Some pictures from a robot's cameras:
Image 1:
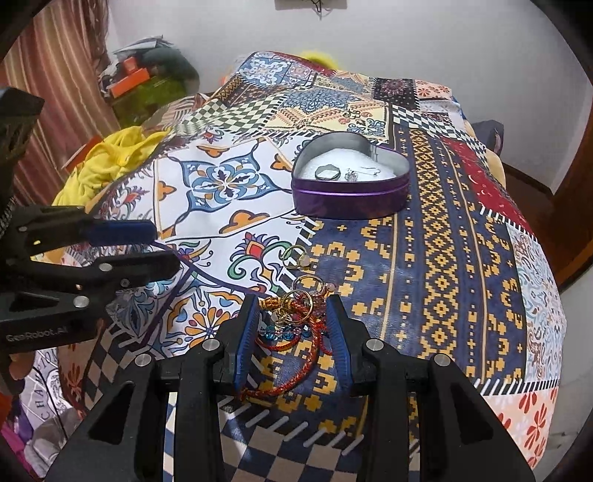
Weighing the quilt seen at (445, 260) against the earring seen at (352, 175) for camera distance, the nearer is the quilt.
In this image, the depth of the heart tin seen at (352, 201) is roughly 0.160 m.
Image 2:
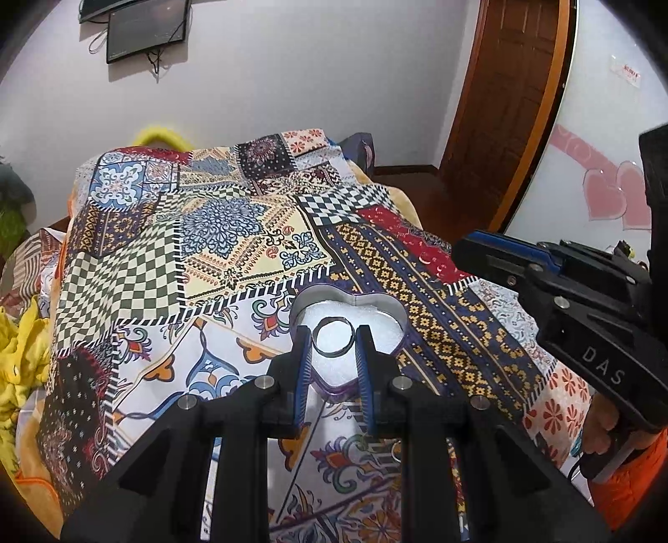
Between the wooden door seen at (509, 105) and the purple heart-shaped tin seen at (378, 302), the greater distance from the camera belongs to the wooden door.
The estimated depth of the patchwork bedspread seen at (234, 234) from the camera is 0.291 m.
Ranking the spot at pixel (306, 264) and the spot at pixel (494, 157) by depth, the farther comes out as the spot at pixel (494, 157).
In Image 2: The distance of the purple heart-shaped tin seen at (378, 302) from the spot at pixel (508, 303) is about 0.192 m.
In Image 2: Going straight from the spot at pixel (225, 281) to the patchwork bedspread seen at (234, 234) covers 0.067 m.
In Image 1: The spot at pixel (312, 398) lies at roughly 0.098 m from the camera.
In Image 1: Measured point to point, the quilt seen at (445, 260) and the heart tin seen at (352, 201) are 0.080 m apart.
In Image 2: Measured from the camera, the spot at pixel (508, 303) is 0.275 m away.
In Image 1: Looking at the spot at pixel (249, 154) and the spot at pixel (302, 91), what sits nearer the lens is the spot at pixel (249, 154).
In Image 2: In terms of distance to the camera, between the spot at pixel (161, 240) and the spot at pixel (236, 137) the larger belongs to the spot at pixel (236, 137).
